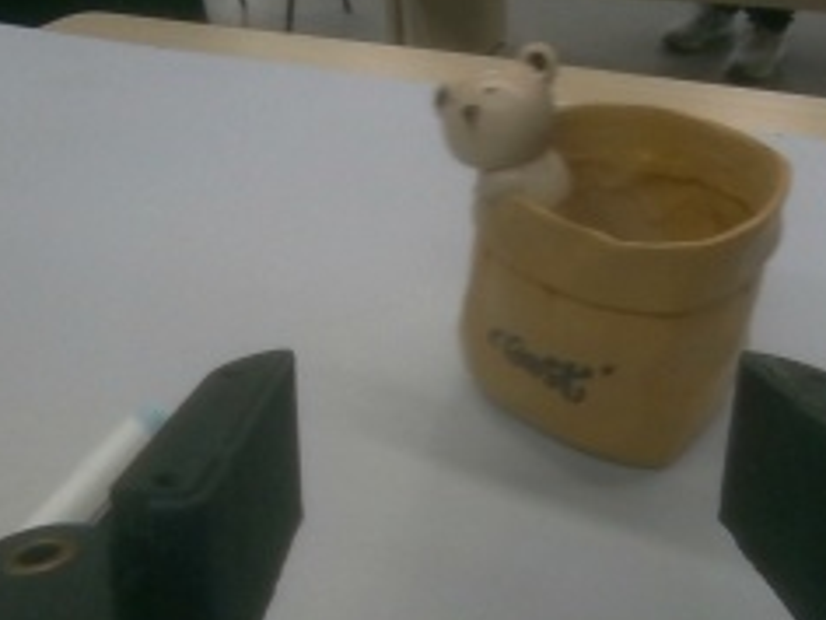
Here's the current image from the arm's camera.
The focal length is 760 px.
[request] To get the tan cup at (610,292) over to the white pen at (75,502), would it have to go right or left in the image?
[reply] Left.
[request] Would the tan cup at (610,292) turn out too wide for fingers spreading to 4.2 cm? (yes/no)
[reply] Yes.
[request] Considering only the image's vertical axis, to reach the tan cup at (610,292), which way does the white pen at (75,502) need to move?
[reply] Up.
